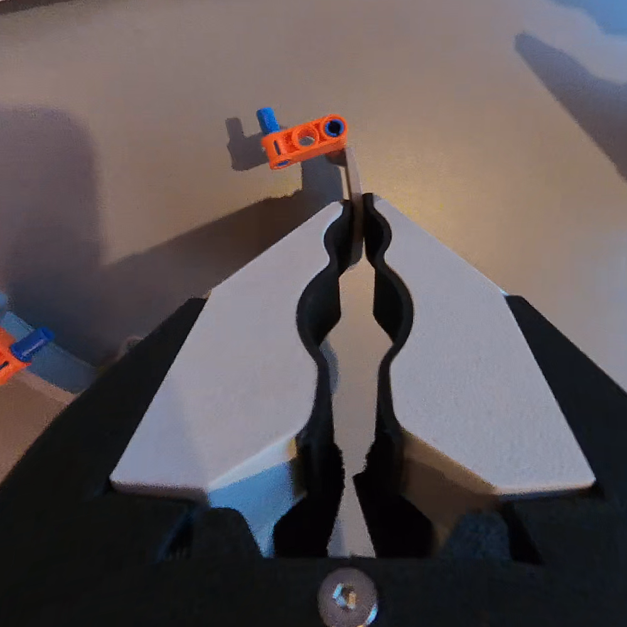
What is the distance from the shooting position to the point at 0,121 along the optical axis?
0.494 feet

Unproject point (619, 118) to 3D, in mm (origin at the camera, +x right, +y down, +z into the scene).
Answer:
(119, -77, 176)

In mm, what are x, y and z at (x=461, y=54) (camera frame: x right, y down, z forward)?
(53, -93, 163)

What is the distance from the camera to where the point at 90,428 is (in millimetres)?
78

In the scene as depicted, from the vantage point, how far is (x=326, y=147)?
13.2 cm

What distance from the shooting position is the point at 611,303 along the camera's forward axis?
19.3cm

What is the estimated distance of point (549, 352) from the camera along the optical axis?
3.21 inches

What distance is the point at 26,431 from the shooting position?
17.2 cm

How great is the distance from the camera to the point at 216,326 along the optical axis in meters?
0.093

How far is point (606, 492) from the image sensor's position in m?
0.064

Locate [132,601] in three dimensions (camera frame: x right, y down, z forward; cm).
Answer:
(-1.7, 2.7, 5.7)

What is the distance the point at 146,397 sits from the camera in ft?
0.268
